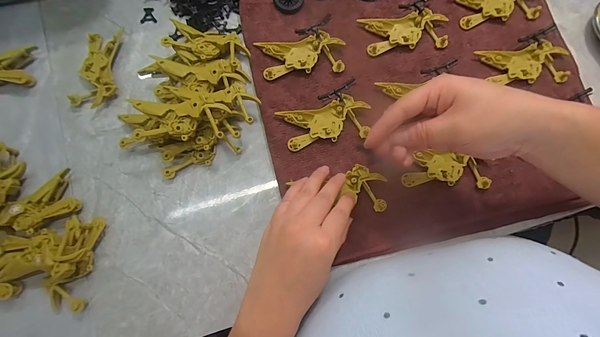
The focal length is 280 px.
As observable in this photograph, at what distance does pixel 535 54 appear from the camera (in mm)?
345

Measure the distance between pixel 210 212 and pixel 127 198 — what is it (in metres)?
0.097

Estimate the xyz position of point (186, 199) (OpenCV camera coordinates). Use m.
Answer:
(-0.132, 0.036, 0.328)

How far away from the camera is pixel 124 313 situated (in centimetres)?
30.8

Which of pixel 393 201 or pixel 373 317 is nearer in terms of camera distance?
pixel 373 317

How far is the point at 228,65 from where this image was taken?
1.081 ft

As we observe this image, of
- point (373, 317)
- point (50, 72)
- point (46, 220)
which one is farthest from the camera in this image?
point (50, 72)

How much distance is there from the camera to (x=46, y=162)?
0.335 meters

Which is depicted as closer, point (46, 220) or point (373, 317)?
point (373, 317)

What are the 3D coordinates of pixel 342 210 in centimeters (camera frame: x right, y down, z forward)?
(4.1, 4.1, 27.1)

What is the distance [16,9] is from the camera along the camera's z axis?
1.211 feet

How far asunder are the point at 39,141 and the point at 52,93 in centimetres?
6.1

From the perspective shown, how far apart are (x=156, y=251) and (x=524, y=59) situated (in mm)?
493

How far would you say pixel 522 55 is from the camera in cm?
34.6

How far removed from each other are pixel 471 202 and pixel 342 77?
0.210 meters

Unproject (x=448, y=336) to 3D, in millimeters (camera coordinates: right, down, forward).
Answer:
(100, 114, 191)

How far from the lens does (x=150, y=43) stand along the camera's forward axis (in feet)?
1.178

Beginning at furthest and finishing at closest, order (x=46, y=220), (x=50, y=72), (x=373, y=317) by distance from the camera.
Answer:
1. (x=50, y=72)
2. (x=46, y=220)
3. (x=373, y=317)

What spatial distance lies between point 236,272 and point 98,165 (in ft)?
0.675

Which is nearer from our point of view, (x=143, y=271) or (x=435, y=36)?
(x=143, y=271)

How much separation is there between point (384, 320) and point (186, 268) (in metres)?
0.214

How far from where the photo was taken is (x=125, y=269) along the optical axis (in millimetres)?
312

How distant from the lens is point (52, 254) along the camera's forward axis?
28.4cm
